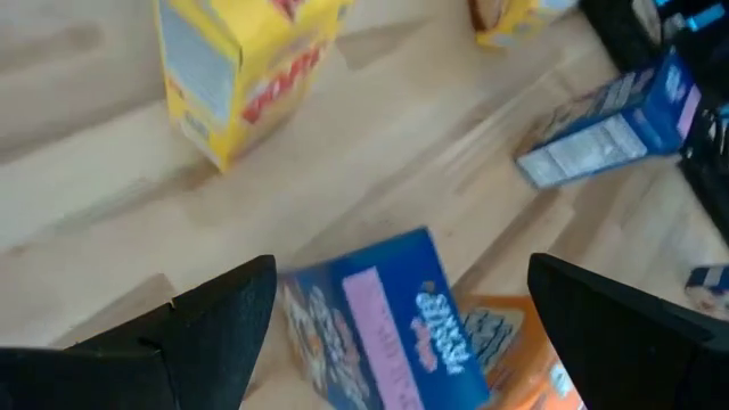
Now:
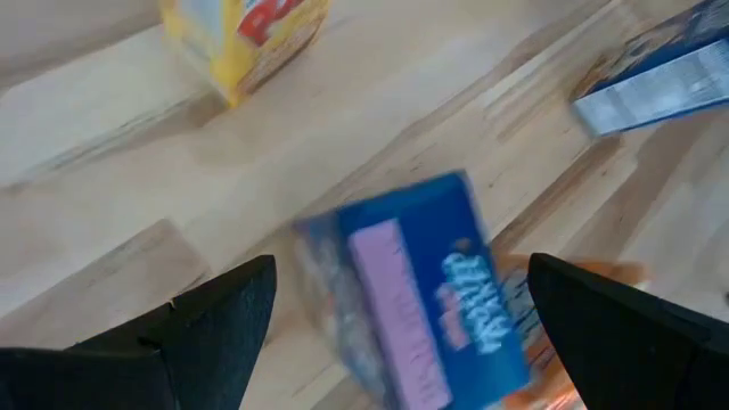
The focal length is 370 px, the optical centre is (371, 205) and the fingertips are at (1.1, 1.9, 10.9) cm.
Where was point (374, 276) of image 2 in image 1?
[359, 314]
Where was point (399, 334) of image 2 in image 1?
[381, 362]
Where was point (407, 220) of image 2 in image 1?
[384, 267]
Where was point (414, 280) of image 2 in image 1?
[391, 317]
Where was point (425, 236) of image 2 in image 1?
[399, 280]
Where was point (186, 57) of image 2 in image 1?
[182, 130]
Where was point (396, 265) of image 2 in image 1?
[378, 305]
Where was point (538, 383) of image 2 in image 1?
[497, 399]
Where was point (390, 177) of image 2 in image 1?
[362, 228]
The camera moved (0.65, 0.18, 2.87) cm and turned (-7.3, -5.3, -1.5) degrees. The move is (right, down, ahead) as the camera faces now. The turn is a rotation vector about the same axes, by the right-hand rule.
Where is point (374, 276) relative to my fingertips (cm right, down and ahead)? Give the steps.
Match in image 1: (359, 314)
Lens distortion: small
Corrected for the turn = (359, 314) rotated by (7.3, 5.3, 1.5) degrees = (391, 265)
Parallax in x = 391 - 374 = 17 px
Pixels from centre = 391 - 371 = 20 px
Depth = (focal length * move right - pixels from centre * move ahead) / parallax = (370 * 0.65 - 20 * 2.87) / 17 = (240.5 - 57.4) / 17 = 183.1 / 17 = 10.8 cm
Right of the camera = (x - centre x) * depth / focal length = (374 - 371) * 10.8 / 370 = 0.1 cm
Down from the camera = (y - centre y) * depth / focal length = (276 - 205) * 10.8 / 370 = 2.1 cm
From the fingertips = (right, down, depth) - fingertips = (0.1, 2.1, 10.8) - (1.1, 1.9, 10.9) = (-1.0, 0.2, -0.1) cm
Between the fingers? yes
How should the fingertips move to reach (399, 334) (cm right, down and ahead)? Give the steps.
Match in image 1: (381, 362)
Lens distortion: small
Corrected for the turn = (381, 362) rotated by (7.3, 5.3, 1.5) degrees = (411, 310)
Parallax in y = 310 - 334 = -24 px
Pixels from centre = 310 - 205 = 105 px
Depth = (focal length * move down - pixels from centre * move ahead) / parallax = (370 * 0.18 - 105 * 2.87) / (-24) = (66.6 - 301.35) / (-24) = -234.75 / (-24) = 9.8 cm
Right of the camera = (x - centre x) * depth / focal length = (399 - 371) * 9.8 / 370 = 0.7 cm
Down from the camera = (y - centre y) * depth / focal length = (334 - 205) * 9.8 / 370 = 3.4 cm
From the fingertips = (right, down, depth) - fingertips = (0.7, 3.4, 9.8) - (1.1, 1.9, 10.9) = (-0.4, 1.5, -1.1) cm
Between the fingers? maybe
